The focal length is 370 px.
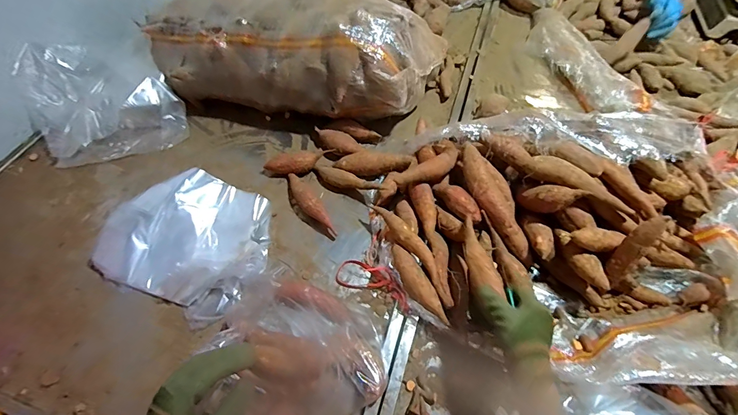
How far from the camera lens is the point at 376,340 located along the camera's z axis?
0.594m

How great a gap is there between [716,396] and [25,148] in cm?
142.2

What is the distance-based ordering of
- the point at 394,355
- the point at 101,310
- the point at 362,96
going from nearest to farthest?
the point at 394,355 → the point at 101,310 → the point at 362,96

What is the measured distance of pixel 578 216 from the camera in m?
0.626

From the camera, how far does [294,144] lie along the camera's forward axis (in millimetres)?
880

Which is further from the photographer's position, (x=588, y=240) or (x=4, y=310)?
(x=4, y=310)

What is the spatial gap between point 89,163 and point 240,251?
485 mm

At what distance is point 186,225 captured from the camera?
2.323ft

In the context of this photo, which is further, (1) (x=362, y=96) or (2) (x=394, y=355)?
(1) (x=362, y=96)

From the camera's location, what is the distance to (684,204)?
69.5 centimetres

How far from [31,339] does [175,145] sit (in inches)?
18.46

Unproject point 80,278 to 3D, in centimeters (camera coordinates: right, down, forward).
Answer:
(-53.5, 13.2, 68.4)

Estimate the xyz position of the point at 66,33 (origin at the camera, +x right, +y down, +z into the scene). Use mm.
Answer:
(-852, -491, 1040)

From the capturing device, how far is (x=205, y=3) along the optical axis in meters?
0.834

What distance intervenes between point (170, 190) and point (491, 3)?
1088 mm

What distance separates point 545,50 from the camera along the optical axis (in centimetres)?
100.2

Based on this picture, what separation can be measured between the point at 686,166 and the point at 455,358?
1.823 ft

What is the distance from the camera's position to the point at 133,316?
64.2cm

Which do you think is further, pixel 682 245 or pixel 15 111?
pixel 15 111

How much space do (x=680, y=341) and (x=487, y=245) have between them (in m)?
0.307

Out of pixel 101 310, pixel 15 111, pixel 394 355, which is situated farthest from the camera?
pixel 15 111

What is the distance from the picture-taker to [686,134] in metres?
0.665

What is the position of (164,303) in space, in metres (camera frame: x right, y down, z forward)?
(-0.363, 0.171, 0.654)
